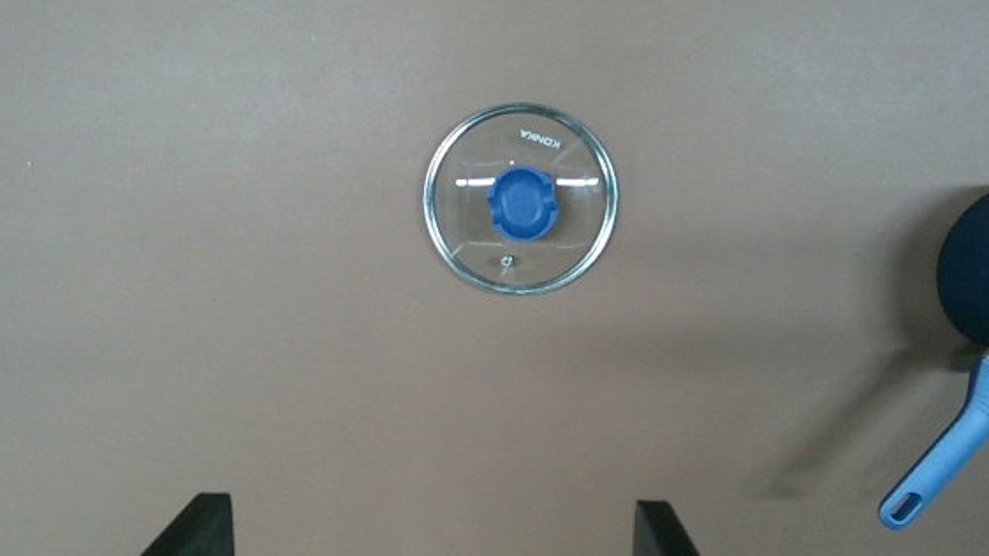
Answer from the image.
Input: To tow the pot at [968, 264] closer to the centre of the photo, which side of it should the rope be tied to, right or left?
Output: left
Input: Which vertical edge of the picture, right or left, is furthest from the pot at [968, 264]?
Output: left
